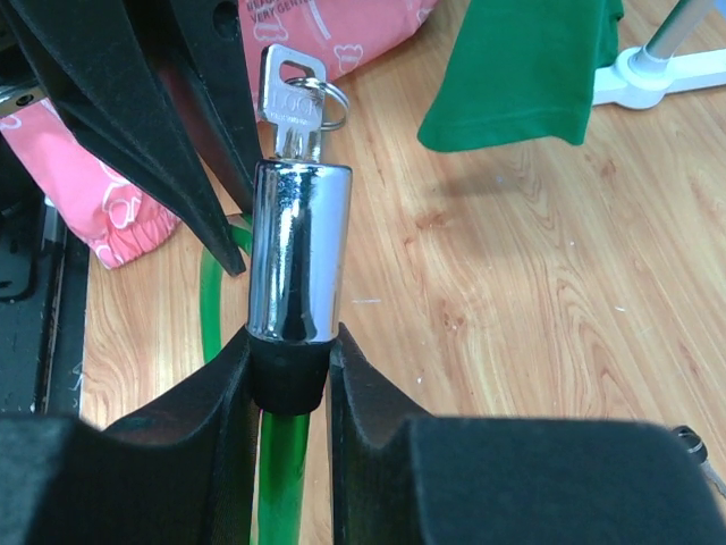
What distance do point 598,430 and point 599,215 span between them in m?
0.455

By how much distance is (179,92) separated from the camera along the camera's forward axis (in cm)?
13.5

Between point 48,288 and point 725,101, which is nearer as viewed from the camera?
point 48,288

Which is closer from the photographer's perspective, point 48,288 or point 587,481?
point 587,481

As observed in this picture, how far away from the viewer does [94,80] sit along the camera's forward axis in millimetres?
108

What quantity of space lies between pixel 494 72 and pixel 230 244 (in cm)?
20.0

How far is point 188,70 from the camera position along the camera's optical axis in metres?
0.126

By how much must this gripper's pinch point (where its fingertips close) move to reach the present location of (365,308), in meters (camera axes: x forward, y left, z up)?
(0.228, -0.022, -0.009)

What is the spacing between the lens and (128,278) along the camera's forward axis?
1.194ft

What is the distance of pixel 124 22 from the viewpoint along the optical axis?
0.104 metres

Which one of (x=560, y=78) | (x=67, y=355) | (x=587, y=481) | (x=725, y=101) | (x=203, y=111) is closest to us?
(x=587, y=481)

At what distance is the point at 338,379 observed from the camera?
97mm

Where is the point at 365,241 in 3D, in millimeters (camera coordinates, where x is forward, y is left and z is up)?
(406, -1, 26)

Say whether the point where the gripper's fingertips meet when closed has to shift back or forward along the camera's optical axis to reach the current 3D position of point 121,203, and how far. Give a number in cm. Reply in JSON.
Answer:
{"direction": "forward", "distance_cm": 18.3}

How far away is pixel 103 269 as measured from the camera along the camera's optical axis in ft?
1.197

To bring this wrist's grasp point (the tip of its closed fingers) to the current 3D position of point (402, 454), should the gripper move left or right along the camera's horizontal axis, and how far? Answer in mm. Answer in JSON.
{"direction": "right", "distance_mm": 23}

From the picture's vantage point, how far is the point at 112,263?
0.354 m

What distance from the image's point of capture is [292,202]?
0.346 feet

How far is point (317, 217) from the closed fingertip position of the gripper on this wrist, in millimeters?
52

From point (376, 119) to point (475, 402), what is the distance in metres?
0.275

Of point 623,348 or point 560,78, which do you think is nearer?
point 560,78

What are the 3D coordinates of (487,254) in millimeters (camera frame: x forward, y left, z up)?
(413, -101, 15)

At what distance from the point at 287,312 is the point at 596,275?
0.367 metres

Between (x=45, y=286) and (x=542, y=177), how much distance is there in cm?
43.1

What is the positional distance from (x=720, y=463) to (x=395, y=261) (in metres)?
0.260

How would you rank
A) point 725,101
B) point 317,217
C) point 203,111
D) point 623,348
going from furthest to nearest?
point 725,101 > point 623,348 > point 203,111 > point 317,217

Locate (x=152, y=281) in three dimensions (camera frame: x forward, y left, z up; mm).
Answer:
(366, 164, -7)
